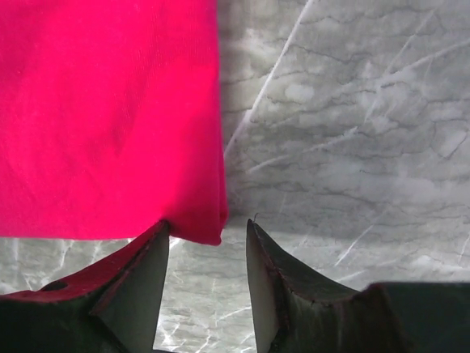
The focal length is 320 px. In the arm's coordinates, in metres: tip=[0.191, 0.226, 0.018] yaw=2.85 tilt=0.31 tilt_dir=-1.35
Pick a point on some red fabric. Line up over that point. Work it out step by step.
Red fabric: at (86, 116)
Going straight down, the gripper lands at: (207, 226)
Gap right in the picture ≈ -0.047 m
Gap up in the picture ≈ 0.054 m
Picture right, in the arm's axes = (cos(yaw), sin(yaw)) = (cos(2.85), sin(2.85)) = (-0.958, 0.287)
Picture up, in the arm's axes = (-sin(yaw), cos(yaw)) = (-0.287, -0.958)
Move = gap right × picture right + gap up × picture up = -0.047 × (-0.958, 0.287) + 0.054 × (-0.287, -0.958) = (0.030, -0.065) m
Target = tip + move = (0.191, 0.226) + (0.030, -0.065) = (0.221, 0.161) m
Length of the move = √(0.030² + (-0.065)²) = 0.072 m
Lined up already (within 0.02 m)? 0.072 ≥ 0.02, so no
